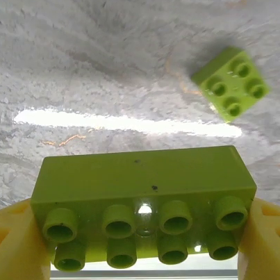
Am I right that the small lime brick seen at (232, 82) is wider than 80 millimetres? No.
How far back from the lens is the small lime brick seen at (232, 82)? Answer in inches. I'd say 6.0 inches.
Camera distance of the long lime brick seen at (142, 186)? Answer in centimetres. I'd estimate 7.9 centimetres.
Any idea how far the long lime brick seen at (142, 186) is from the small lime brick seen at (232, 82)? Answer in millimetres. roughly 98 millimetres
